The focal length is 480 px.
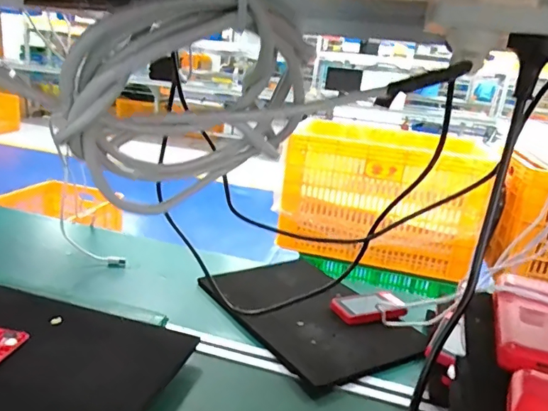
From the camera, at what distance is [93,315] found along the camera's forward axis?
27.25 inches

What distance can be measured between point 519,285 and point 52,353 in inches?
21.27

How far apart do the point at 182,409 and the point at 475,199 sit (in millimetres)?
1237

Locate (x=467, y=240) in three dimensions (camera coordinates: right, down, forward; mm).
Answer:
(615, 114, 1541)

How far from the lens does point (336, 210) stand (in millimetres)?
1673

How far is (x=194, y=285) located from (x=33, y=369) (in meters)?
0.366

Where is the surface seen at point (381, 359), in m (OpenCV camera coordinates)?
(0.154, 0.222, 0.687)

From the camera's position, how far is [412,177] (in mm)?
1580

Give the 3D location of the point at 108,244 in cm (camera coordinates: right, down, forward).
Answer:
(-43.5, 10.3, 123.7)

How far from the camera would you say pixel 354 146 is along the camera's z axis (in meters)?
1.564

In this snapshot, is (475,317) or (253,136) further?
(475,317)

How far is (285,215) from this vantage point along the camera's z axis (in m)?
1.676

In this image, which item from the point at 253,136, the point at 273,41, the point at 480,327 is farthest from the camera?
the point at 480,327

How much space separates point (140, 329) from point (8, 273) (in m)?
0.406

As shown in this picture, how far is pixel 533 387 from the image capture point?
249mm

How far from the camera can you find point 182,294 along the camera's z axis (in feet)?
2.932

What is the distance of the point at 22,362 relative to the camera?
22.59 inches

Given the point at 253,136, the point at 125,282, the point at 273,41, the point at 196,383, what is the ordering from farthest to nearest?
1. the point at 125,282
2. the point at 196,383
3. the point at 253,136
4. the point at 273,41

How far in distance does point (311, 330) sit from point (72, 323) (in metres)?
0.352

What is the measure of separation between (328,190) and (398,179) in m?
0.233

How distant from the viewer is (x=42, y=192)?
2358mm

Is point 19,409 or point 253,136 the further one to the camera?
point 19,409

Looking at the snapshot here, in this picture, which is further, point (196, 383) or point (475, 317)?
point (196, 383)
